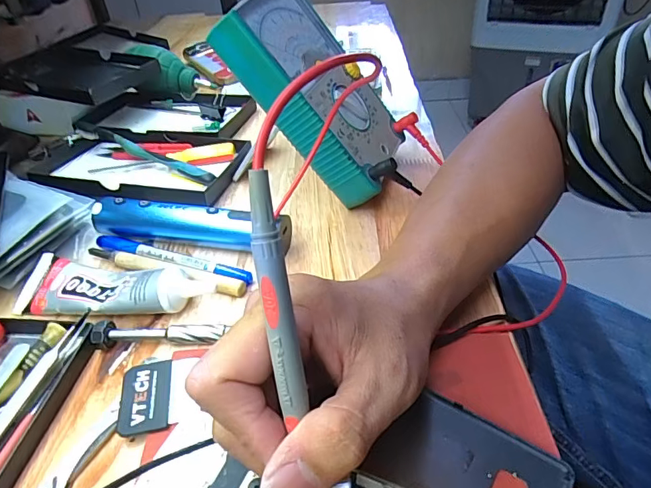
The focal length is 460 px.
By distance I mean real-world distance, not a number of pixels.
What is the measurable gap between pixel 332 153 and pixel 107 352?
0.657 feet

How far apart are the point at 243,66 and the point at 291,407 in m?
0.247

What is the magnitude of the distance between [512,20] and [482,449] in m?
1.868

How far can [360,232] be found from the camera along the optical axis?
353mm

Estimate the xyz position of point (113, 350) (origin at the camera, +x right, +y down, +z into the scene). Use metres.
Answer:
(-0.128, 0.064, 0.279)

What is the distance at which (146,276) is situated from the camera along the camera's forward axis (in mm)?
297

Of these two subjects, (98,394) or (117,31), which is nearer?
(98,394)

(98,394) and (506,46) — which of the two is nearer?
(98,394)

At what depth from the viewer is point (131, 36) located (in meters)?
0.774

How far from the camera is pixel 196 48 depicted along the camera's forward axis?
676 mm

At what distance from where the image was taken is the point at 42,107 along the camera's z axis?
0.507 m

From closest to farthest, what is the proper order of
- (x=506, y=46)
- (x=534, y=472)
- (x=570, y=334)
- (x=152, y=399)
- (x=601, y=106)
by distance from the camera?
(x=534, y=472), (x=152, y=399), (x=601, y=106), (x=570, y=334), (x=506, y=46)

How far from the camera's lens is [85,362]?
270 mm

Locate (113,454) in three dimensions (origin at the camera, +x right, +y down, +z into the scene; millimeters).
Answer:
(-106, 105, 230)

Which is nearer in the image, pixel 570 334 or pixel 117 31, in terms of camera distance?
pixel 570 334

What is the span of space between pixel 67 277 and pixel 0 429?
0.109 m

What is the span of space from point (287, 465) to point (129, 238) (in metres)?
0.260

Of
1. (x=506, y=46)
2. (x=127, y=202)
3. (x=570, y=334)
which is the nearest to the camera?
(x=127, y=202)

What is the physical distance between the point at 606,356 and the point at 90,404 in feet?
1.434

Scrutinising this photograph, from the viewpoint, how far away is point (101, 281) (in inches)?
12.50

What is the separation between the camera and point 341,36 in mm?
1945

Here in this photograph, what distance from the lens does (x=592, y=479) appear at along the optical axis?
401mm

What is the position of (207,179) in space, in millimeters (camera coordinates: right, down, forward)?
(-105, -57, 406)
